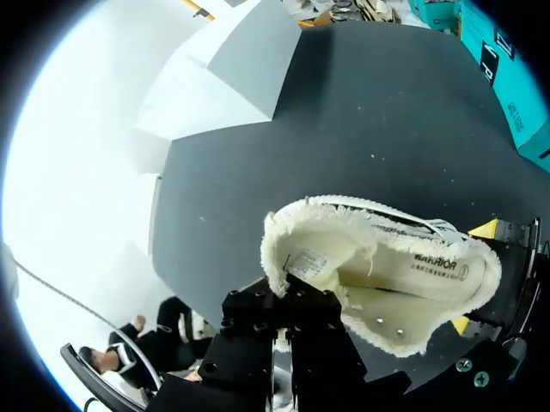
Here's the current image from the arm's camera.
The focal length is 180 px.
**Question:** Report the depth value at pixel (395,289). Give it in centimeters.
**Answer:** About 14.3 centimeters.

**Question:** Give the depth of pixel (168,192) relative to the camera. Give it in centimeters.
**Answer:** 41.2 centimeters.

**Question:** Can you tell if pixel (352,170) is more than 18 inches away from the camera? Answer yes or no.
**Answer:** no

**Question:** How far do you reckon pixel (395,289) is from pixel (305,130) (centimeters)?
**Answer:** Looks like 22.5 centimeters.

